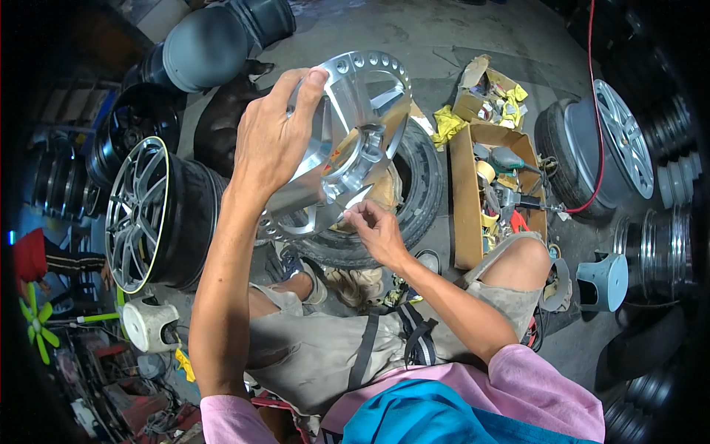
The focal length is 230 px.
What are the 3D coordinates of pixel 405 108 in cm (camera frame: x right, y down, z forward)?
(8.5, -23.7, 38.8)

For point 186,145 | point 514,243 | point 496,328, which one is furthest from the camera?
point 186,145

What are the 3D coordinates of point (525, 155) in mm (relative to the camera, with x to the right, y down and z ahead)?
(596, -273, 633)

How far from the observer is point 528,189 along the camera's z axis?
632 millimetres

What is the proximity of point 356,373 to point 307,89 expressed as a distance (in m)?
0.41

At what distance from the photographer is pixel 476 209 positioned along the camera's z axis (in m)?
0.60

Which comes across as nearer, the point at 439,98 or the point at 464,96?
the point at 464,96

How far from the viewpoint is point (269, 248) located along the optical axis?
77.1cm

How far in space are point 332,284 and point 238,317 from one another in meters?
0.52

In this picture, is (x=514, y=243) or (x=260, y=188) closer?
(x=260, y=188)

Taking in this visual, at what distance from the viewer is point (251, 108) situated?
177 millimetres

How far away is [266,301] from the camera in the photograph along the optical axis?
332 millimetres

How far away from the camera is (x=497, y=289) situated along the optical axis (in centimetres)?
34.2

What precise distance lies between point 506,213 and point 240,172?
751 mm

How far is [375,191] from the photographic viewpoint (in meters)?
0.56

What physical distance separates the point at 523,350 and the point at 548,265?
0.585 ft

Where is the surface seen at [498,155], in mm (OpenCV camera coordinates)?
(444, -245, 610)

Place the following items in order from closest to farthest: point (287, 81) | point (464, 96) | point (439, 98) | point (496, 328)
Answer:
point (287, 81) → point (496, 328) → point (464, 96) → point (439, 98)

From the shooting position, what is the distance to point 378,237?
1.259ft

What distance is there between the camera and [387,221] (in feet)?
1.26

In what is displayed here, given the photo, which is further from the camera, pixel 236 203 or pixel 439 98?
pixel 439 98

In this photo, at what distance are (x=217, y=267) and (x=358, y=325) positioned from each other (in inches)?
12.14

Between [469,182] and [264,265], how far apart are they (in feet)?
2.46
